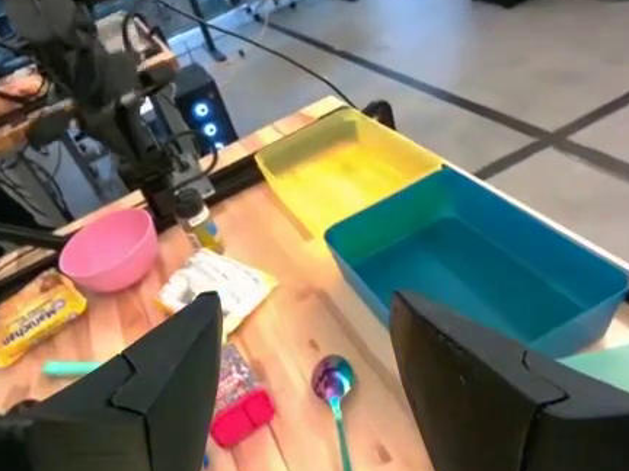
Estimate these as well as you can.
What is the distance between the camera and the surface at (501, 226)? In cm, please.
about 55.8 cm
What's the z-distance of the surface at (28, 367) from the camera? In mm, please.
about 618 mm
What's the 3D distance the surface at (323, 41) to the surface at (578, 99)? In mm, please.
about 2107 mm
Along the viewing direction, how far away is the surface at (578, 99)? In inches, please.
about 88.4 in
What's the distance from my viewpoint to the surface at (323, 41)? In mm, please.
about 3780 mm
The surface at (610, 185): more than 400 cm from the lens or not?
no
